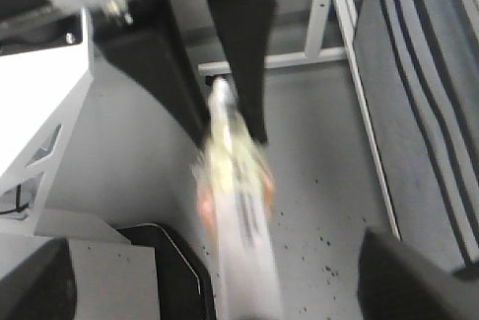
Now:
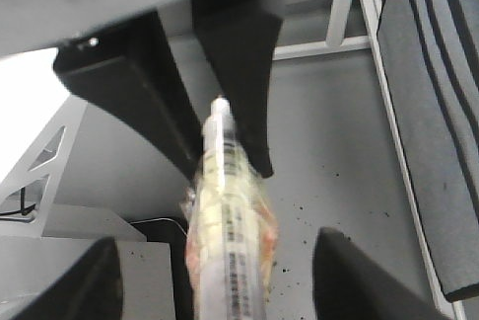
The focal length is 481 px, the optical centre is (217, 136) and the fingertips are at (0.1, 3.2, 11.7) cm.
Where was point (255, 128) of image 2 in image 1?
[254, 101]
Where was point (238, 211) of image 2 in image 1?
[244, 164]
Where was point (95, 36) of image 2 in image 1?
[131, 14]
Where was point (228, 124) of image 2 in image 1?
[229, 98]
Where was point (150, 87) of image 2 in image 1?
[170, 57]
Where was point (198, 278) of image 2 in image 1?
[214, 212]
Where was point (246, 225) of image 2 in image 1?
[252, 175]
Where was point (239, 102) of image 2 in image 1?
[241, 76]
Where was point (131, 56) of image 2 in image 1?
[157, 29]
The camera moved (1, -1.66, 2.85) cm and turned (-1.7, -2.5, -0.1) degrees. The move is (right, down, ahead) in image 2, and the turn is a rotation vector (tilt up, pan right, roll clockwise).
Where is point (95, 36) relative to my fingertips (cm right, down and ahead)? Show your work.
In image 1: (131, 14)
Lens distortion: small
Without the rotation = (131, 14) rotated by (1.7, 2.5, 0.1) degrees = (152, -1)
Disparity in x = 152 - 95 = 57 px
Pixels from centre = 152 - 217 = -65 px
Depth = (focal length × move right - pixels from centre × move ahead) / disparity = (481 × 1 - (-65) × 2.85) / 57 = (481 - (-185.25)) / 57 = 666.25 / 57 = 11.7 cm
Right of the camera = (x - centre x) × depth / focal length = (95 - 217) × 11.7 / 481 = -3.0 cm
Down from the camera = (y - centre y) × depth / focal length = (36 - 136) × 11.7 / 481 = -2.4 cm
Offset = (right, down, depth) - fingertips = (-3.0, -2.4, 11.7) - (0.1, 3.2, 11.7) = (-3.1, -5.6, 0.0) cm
Would the fingertips close on that exact spot? no
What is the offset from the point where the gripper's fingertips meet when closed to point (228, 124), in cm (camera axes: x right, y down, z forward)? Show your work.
In image 1: (229, 98)
Lens distortion: small
Without the rotation = (229, 98) rotated by (1.7, 2.5, 0.1) degrees = (250, 84)
Disparity in y = 84 - 124 = -40 px
Pixels from centre = 84 - 136 = -52 px
Depth = (focal length × move down - pixels from centre × move ahead) / disparity = (481 × (-1.66) - (-52) × 2.85) / (-40) = (-798.46 - (-148.2)) / (-40) = -650.26 / (-40) = 16.3 cm
Right of the camera = (x - centre x) × depth / focal length = (228 - 217) × 16.3 / 481 = 0.4 cm
Down from the camera = (y - centre y) × depth / focal length = (124 - 136) × 16.3 / 481 = -0.4 cm
Offset = (right, down, depth) - fingertips = (0.4, -0.4, 16.3) - (0.1, 3.2, 11.7) = (0.3, -3.6, 4.6) cm
Would the fingertips close on that exact spot? no
